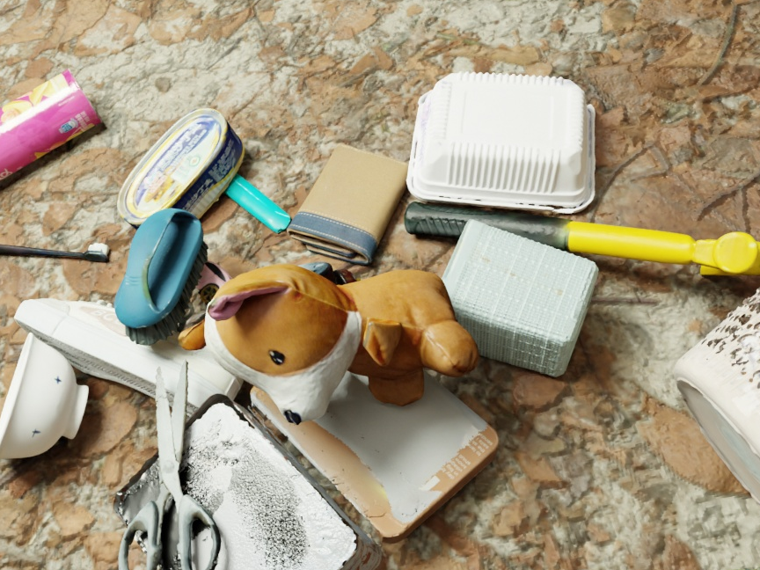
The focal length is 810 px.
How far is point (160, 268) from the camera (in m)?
0.664
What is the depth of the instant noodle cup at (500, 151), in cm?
76.2
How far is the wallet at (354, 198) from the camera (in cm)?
79.2
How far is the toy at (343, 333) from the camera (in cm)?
59.2
